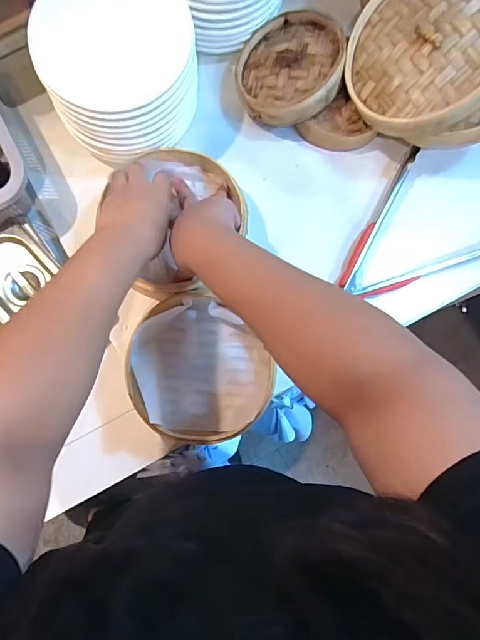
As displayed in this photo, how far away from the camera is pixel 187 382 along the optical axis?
1.792 feet

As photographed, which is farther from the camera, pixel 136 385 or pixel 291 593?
pixel 136 385

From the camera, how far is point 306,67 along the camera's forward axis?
60.2 centimetres

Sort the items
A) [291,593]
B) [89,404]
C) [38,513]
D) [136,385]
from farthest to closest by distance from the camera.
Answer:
[89,404]
[136,385]
[38,513]
[291,593]

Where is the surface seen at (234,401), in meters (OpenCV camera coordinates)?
(-0.008, 0.110, 0.526)

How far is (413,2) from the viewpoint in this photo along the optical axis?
564mm

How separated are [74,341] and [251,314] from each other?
16.6 cm

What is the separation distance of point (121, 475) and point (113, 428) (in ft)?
0.230

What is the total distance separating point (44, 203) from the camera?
62.2cm

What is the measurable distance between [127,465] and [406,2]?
2.310 ft

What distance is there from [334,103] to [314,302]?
0.391m

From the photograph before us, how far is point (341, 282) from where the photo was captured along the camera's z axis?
0.597 meters

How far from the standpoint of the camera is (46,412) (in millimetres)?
303

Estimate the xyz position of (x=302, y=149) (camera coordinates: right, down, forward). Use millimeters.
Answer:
(89, -243, 642)

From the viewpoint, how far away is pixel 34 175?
2.047 ft

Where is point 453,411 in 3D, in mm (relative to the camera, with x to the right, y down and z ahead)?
(145, 64, 278)

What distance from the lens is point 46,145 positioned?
63.6 centimetres

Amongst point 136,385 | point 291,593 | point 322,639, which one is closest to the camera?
point 322,639

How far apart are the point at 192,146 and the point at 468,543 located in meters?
0.602

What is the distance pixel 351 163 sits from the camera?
62.7 cm

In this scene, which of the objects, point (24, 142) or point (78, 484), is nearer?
point (78, 484)

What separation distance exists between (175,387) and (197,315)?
0.105 metres

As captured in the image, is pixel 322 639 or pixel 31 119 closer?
pixel 322 639
